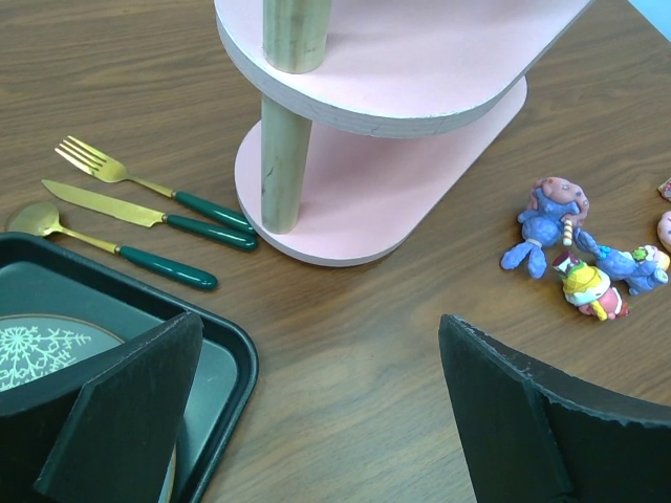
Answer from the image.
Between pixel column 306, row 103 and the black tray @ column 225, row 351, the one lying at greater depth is the black tray @ column 225, row 351.
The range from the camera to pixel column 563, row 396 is 7.6 centimetres.
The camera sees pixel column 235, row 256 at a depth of 35.6 centimetres.
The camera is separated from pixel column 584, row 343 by 37.4 centimetres.
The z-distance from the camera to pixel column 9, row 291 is 31.1 centimetres.
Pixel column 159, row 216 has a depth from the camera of 35.6 centimetres.
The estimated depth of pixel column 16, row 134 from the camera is 37.3 centimetres.
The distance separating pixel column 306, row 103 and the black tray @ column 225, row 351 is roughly 20.6 centimetres.
